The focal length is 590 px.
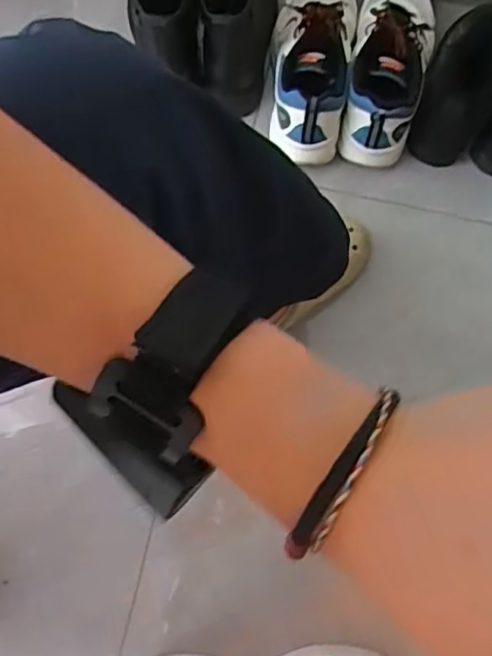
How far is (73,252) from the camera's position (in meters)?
0.230

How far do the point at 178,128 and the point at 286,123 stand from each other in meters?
0.496

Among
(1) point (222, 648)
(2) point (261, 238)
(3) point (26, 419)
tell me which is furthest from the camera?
(3) point (26, 419)

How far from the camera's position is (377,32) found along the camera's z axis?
757 mm

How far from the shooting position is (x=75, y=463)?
693 millimetres

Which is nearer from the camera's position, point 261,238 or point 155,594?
point 261,238

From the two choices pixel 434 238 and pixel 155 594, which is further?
pixel 434 238

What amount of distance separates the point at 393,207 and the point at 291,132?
18.1cm

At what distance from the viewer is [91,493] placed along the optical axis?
0.683m

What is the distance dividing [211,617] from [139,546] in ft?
0.378

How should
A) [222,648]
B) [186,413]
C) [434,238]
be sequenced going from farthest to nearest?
[434,238] → [222,648] → [186,413]

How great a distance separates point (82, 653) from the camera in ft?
2.129

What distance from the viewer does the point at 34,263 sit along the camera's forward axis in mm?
232

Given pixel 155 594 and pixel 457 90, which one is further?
pixel 457 90

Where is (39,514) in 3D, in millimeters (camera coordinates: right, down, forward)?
(-242, 219, 680)

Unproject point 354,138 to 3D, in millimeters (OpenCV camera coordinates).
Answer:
(140, -245, 780)

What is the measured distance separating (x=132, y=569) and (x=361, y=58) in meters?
0.684

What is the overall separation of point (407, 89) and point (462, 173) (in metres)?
0.152

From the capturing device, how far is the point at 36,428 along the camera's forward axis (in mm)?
709

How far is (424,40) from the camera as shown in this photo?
0.810 meters

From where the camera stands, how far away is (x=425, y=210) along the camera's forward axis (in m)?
0.827

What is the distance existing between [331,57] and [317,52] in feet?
0.067

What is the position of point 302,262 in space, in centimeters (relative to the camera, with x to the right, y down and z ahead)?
(4.6, -5.2, 48.0)
